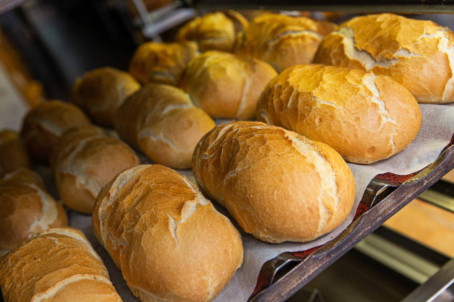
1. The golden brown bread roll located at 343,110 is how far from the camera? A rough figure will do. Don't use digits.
nineteen inches
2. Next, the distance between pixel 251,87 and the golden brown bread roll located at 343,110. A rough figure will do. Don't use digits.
eight inches
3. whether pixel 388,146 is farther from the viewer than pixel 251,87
no
